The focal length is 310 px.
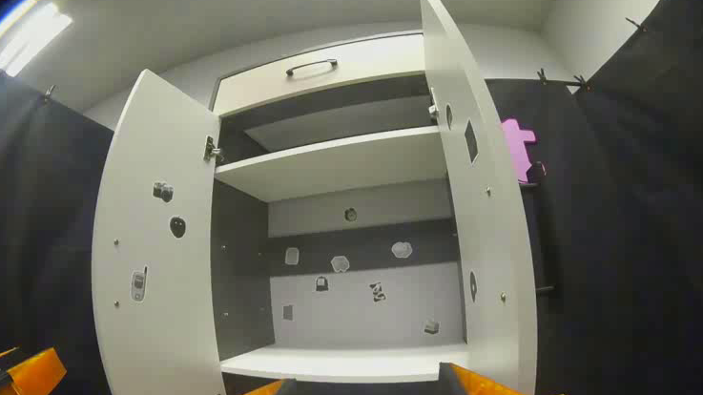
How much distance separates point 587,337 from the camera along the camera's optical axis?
2.322 feet

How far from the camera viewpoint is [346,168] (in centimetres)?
70.0

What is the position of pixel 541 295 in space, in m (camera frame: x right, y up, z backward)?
(0.629, -0.340, -0.815)

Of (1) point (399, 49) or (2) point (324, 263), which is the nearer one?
(1) point (399, 49)

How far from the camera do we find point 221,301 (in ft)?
1.91

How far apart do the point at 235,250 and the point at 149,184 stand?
1.007 feet

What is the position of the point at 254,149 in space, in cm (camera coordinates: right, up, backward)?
(-27.0, 16.0, -82.0)

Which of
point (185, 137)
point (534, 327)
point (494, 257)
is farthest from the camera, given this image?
point (185, 137)

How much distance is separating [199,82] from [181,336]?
79.74 inches

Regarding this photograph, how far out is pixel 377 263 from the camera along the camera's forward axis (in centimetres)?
77.6

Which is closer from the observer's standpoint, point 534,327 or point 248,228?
point 534,327

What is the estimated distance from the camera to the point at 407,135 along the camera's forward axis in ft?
1.81

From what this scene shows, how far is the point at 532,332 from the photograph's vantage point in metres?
0.18

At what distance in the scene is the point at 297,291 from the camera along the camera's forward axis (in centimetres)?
80.0

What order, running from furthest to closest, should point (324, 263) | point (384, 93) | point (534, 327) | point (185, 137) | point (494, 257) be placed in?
point (324, 263)
point (384, 93)
point (185, 137)
point (494, 257)
point (534, 327)

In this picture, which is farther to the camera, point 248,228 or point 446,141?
point 248,228

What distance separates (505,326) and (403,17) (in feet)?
7.25

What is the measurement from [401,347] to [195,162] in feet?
2.16

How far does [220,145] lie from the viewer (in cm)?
66.3

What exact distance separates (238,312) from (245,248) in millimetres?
183

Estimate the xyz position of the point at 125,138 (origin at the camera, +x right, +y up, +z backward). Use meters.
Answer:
(-0.353, 0.123, -0.379)

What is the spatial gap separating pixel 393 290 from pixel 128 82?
253.3 cm

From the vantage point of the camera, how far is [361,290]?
763 millimetres
